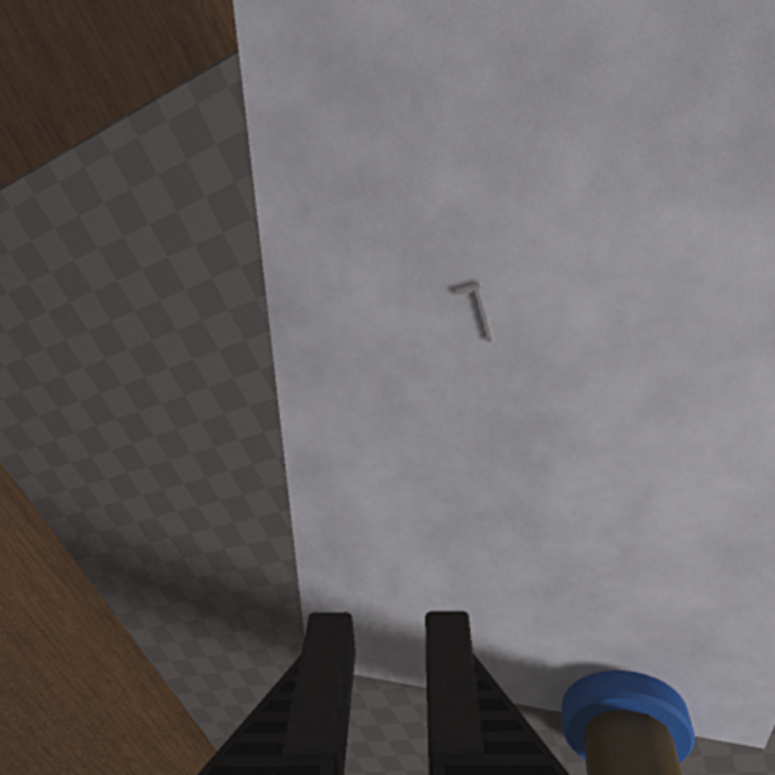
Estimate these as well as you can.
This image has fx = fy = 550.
To reach the hex key, the hand has to go right.
The gap from the gripper tips to pixel (319, 95) is around 25.5 centimeters.
Seen from the wrist camera, pixel (586, 27) sits off the gripper axis vertically, at 12.9 centimeters up.
Relative to the camera, pixel (586, 27) sits at a depth of 24.2 centimeters.
To center on pixel (586, 27), the arm must translate right.
Only counting the approach direction, the hex key is forward of the fingertip plane by 20.4 centimeters.
